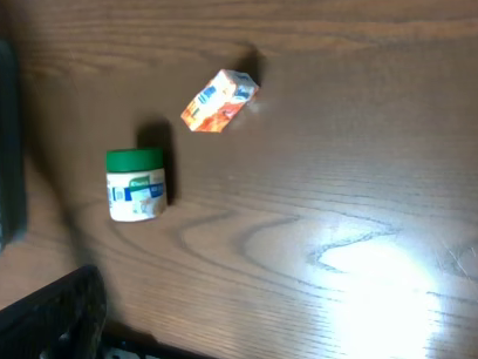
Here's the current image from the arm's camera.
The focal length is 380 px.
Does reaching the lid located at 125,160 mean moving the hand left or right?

left

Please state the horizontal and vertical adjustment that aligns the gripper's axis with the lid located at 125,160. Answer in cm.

19.5 to the left, then 11.6 down

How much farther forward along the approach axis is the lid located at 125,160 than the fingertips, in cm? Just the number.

32.8

